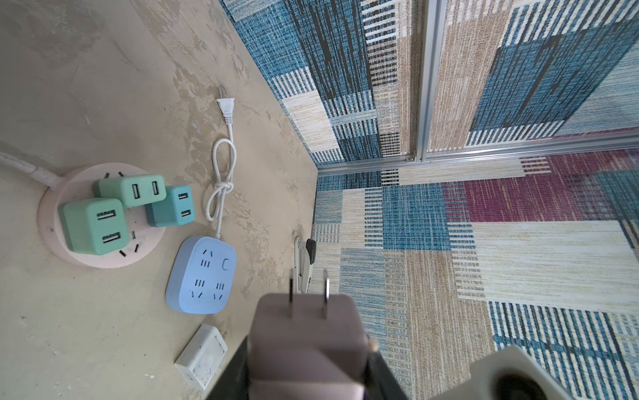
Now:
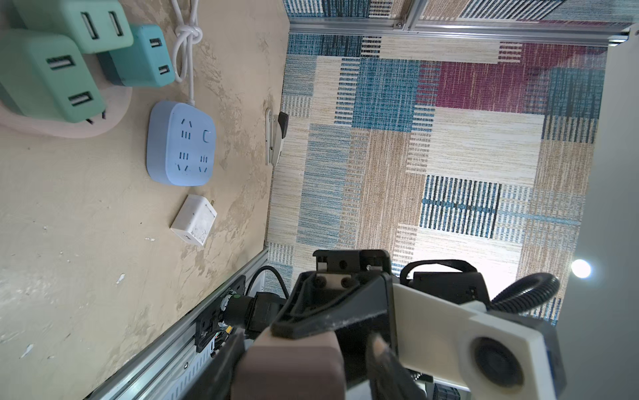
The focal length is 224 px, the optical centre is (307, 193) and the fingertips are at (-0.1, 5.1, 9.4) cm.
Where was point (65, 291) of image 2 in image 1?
out of view
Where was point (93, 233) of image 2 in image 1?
[94, 363]
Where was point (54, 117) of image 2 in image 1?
[90, 252]
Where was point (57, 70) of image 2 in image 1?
[102, 219]
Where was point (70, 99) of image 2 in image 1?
[103, 238]
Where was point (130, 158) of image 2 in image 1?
[152, 286]
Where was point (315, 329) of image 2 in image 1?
out of view
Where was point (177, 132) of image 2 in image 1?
[197, 261]
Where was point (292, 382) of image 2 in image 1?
out of view
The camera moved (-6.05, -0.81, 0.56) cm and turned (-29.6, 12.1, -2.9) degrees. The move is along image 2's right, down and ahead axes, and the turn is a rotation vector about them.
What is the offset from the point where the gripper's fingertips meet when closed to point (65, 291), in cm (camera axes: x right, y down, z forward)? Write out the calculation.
Same point in image 1: out of view, so can't triangulate
Estimated depth ~ 20.4 cm
Right of the camera ~ -22.1 cm
Down from the camera ~ 8.4 cm
Offset = (right, down, depth) - fingertips = (-22.1, 8.4, 20.4) - (-0.1, 5.1, 9.4) = (-22.0, 3.3, 11.0) cm
Between the fingers? no
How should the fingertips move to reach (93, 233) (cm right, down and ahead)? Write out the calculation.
Same point in image 1: (94, 363)
Lens distortion: small, but non-square pixels can throw off triangulation
Estimated depth ~ 22.1 cm
Right of the camera ~ -21.1 cm
Down from the camera ~ 3.7 cm
Offset = (right, down, depth) - fingertips = (-21.1, 3.7, 22.1) - (-0.1, 5.1, 9.4) = (-21.0, -1.4, 12.7) cm
Between the fingers? no
